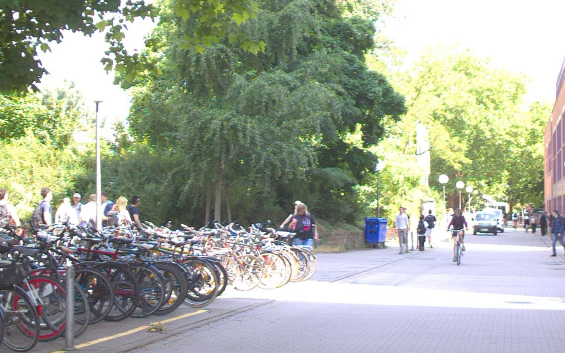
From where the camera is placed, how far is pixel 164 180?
45804 millimetres

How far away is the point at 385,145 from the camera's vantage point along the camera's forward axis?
227 feet

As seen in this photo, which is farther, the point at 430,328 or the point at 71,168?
the point at 71,168

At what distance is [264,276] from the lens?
24705 millimetres

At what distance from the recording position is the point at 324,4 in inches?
2079

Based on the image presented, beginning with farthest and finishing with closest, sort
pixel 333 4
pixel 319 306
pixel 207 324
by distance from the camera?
pixel 333 4, pixel 319 306, pixel 207 324

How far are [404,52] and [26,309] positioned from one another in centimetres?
6611

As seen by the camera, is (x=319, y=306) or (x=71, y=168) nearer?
(x=319, y=306)

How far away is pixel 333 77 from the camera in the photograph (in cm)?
5183

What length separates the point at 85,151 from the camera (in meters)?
46.6

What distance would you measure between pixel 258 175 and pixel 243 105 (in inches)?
90.5

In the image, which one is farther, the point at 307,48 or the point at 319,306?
the point at 307,48

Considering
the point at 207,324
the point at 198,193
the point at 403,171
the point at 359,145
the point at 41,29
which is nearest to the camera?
the point at 41,29

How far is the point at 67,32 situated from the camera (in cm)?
1186

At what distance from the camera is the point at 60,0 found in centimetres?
1093

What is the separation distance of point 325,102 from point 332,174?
815 centimetres

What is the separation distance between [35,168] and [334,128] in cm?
1308

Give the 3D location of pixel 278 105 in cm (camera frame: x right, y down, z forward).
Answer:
(-14, -223, 4270)

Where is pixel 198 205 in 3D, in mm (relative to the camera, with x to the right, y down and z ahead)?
(-2874, 991, 46154)

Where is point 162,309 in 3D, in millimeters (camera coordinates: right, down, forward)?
(-1496, 1640, 16809)

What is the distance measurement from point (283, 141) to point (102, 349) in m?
30.2

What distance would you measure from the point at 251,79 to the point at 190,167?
4608 millimetres

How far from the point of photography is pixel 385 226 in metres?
60.1
